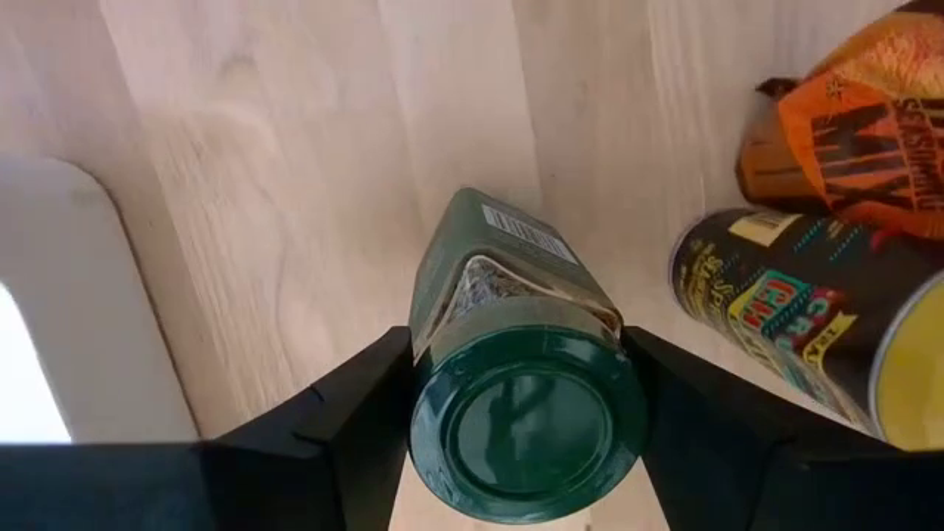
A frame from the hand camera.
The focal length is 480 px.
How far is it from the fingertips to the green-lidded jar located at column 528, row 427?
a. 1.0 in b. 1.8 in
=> a.
